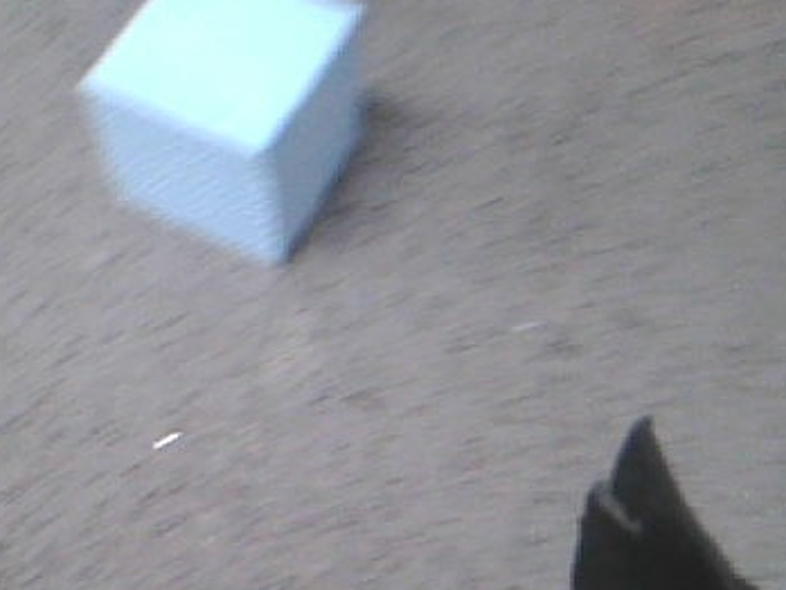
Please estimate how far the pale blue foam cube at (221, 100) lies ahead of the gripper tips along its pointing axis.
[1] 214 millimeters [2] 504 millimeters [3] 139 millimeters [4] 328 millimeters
1
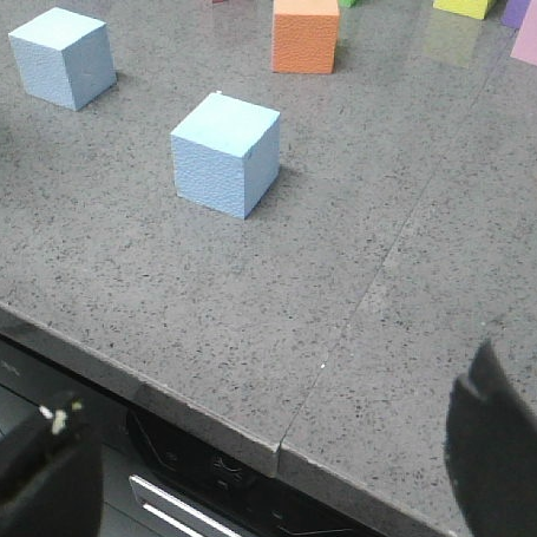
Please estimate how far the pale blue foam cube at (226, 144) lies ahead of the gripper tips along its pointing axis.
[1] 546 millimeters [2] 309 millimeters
2
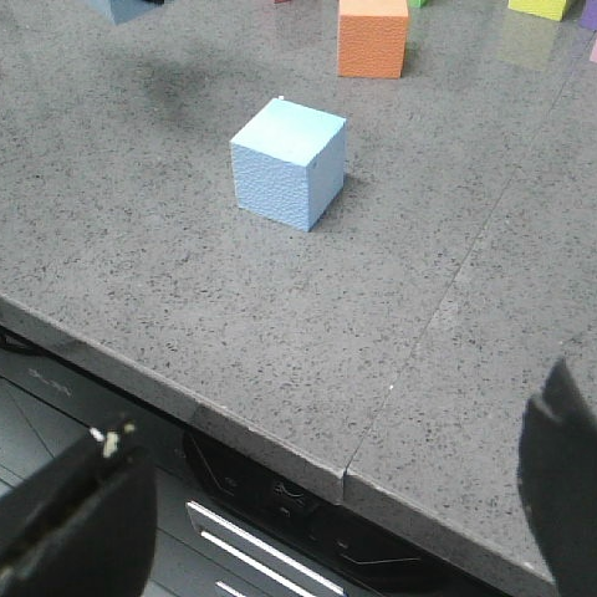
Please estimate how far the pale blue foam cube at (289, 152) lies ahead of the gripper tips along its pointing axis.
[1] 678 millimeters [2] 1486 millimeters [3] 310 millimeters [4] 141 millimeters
3
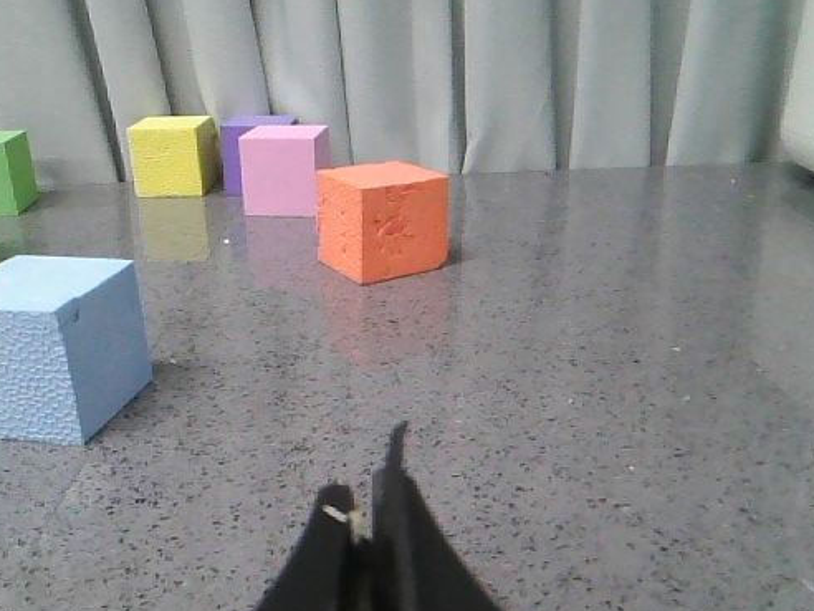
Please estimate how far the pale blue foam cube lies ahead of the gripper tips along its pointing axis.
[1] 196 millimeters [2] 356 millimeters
1
